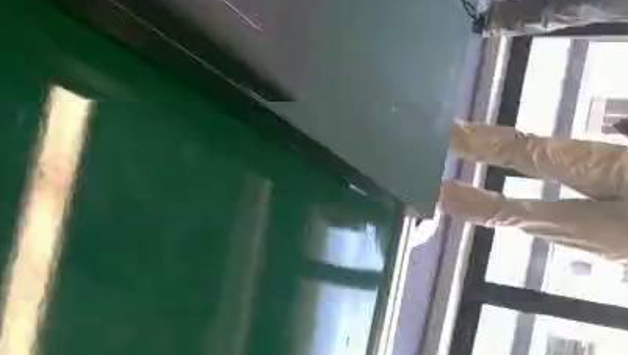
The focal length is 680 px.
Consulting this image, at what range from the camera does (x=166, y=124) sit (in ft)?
1.530

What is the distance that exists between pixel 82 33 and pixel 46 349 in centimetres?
19.0

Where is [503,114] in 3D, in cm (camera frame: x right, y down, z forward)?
(79.7, -25.6, 294.3)

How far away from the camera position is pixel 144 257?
0.457 metres

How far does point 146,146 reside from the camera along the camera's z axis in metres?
0.453

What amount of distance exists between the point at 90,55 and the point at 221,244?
18.0 cm

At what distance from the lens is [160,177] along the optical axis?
18.33 inches

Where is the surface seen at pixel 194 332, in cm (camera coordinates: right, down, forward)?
(-9.1, 11.8, 50.4)

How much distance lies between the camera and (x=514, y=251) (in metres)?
3.034

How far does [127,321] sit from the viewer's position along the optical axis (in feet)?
1.466

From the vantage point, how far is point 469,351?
2950 millimetres

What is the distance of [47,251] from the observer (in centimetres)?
39.1

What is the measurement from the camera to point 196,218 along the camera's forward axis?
0.498m

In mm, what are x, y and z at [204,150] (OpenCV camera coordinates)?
(-81, -18, 500)

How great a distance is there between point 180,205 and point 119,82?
99 mm
